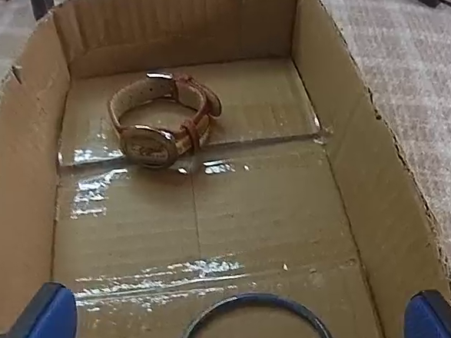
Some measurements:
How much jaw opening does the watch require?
0.059 meters.

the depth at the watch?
0.250 meters.

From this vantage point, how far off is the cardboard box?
0.248 meters.

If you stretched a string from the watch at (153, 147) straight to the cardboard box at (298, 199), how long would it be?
0.082 meters.

